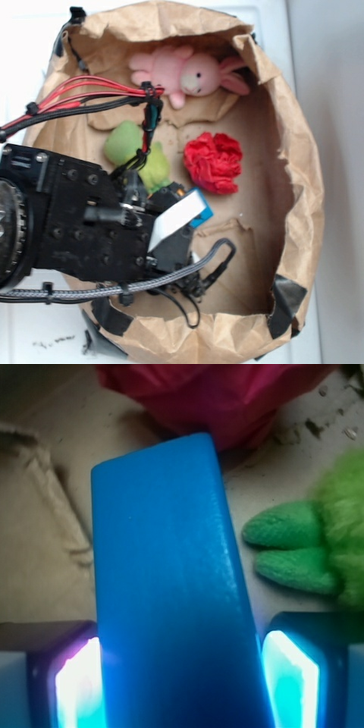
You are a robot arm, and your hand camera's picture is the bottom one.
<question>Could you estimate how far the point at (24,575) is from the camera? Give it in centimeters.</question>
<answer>The point at (24,575) sits 9.3 centimetres from the camera.</answer>
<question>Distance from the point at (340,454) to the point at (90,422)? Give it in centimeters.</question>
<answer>The distance separating the point at (90,422) and the point at (340,454) is roughly 9.9 centimetres.</answer>
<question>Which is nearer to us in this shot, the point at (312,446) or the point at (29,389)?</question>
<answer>Of the point at (312,446) and the point at (29,389), the one in front from the camera's view is the point at (312,446).</answer>
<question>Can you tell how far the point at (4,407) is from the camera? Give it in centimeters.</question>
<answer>Measured from the camera, the point at (4,407) is 11.6 centimetres away.</answer>
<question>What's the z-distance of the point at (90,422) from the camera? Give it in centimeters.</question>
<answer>The distance between the lens and the point at (90,422) is 10.5 centimetres.</answer>
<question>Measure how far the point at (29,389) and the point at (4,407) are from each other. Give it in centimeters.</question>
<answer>The vector from the point at (29,389) to the point at (4,407) has a length of 1.6 centimetres.</answer>
